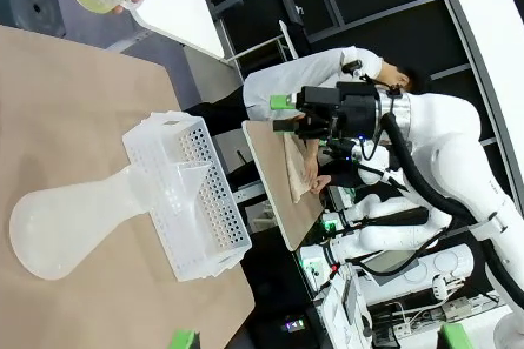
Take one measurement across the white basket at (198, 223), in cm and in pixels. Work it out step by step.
Actual size ≈ 29.2 cm
Opposite edges: (156, 113), (218, 274)
Apparent size = √((218 − 156)² + (274 − 113)²) = 173 px
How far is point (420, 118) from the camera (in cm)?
66.1
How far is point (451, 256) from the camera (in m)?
2.98
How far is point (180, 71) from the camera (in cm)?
320.7
